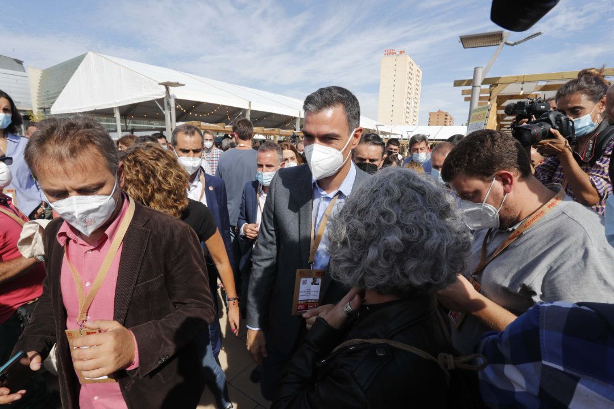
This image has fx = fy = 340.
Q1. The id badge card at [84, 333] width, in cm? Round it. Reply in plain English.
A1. Best guess: 10 cm.

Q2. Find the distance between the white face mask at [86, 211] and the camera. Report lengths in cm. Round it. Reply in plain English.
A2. Depth: 78 cm.

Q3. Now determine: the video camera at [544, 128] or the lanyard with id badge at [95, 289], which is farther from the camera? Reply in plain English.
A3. The video camera, by depth.

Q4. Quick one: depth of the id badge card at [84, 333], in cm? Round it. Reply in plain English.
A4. 72 cm from the camera.

